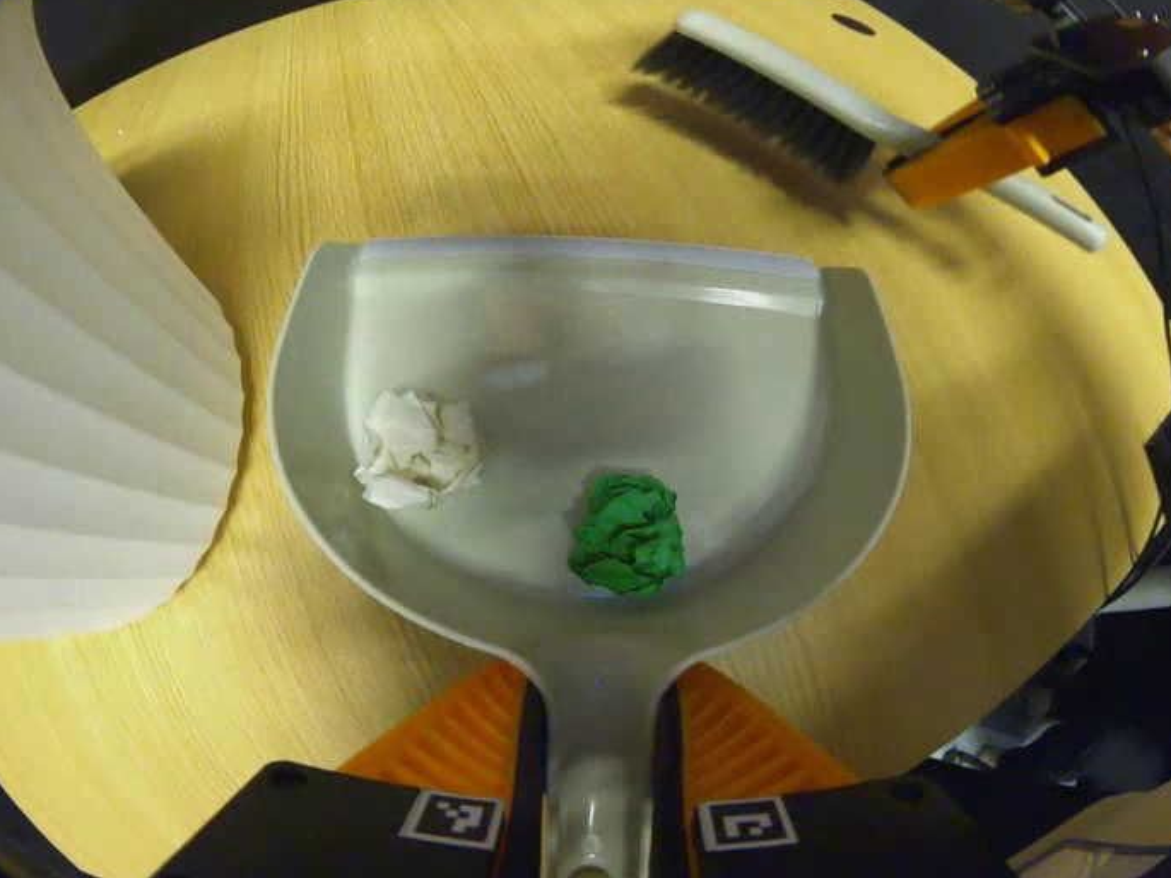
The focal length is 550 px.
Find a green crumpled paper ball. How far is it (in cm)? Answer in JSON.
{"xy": [628, 535], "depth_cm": 15.1}
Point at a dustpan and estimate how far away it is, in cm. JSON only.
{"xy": [595, 325], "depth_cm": 16.8}
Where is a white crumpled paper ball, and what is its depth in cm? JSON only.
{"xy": [419, 444], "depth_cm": 15.3}
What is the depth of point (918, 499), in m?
0.205
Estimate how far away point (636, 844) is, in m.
0.087
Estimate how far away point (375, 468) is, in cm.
15.2
